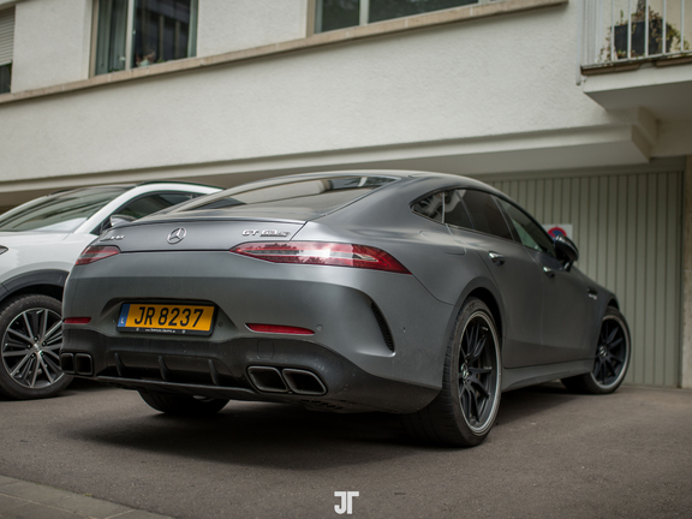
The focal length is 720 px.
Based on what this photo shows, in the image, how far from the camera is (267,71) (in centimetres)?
985

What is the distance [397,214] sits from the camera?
370 centimetres

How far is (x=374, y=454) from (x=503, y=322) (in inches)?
45.4

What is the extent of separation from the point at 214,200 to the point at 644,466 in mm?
2726

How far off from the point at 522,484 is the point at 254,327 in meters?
1.37

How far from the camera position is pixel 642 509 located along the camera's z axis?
9.42 ft

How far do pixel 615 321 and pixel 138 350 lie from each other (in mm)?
4655

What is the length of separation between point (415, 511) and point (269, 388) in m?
0.83

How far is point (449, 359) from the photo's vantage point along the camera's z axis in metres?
3.65

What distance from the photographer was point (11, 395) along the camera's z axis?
204 inches

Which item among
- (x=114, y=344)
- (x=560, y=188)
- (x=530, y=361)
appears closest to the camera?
(x=114, y=344)

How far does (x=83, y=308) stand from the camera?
3650 millimetres

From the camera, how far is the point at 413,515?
8.93ft

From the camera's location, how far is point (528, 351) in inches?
184

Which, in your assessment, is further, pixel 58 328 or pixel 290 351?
pixel 58 328

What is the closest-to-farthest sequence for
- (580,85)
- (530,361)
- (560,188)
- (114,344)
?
(114,344)
(530,361)
(580,85)
(560,188)

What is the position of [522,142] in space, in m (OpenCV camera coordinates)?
(1.91, -1.27, 7.86)

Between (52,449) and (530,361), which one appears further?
(530,361)

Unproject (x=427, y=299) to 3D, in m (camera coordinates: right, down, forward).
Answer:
(0.39, 0.20, 3.51)

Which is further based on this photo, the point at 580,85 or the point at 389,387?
the point at 580,85

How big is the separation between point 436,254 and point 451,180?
0.84 meters

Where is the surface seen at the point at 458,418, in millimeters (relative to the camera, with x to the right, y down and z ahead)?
(576, 817, 3709)

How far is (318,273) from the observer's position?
3141 millimetres
